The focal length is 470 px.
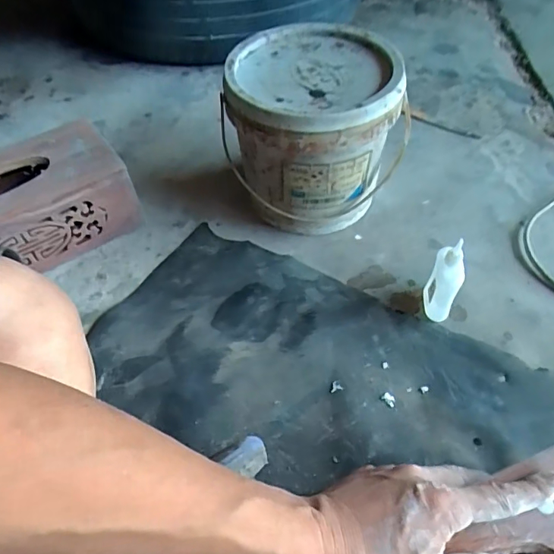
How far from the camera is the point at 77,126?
574 mm

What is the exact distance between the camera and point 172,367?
0.463 m

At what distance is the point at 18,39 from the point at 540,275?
106.4cm

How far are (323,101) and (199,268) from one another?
23.0 centimetres

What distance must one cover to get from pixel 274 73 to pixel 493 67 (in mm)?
500

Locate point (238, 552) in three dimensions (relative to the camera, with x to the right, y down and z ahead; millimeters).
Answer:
(-18, 131, 225)

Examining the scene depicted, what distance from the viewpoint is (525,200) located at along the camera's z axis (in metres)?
0.612

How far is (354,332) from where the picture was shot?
1.612 ft

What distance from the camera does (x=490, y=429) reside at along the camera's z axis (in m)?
0.431

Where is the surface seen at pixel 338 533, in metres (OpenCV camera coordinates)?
(0.033, 0.140, 0.258)

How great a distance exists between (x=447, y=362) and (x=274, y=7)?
640 millimetres

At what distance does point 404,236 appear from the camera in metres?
0.582

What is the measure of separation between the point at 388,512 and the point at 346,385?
0.182 m

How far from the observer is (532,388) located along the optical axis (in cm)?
45.3

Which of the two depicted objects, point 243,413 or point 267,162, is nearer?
point 243,413

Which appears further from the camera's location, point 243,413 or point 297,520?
point 243,413

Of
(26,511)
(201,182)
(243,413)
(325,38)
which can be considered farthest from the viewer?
(201,182)

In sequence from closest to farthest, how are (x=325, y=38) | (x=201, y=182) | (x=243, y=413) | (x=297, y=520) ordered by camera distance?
(x=297, y=520), (x=243, y=413), (x=325, y=38), (x=201, y=182)

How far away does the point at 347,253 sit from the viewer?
1.882 ft

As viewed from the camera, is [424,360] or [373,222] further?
[373,222]

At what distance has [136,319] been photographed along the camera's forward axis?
508 mm

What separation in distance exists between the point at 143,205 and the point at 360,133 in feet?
0.997

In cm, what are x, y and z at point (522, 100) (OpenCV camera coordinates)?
(40.0, -28.8, 77.0)
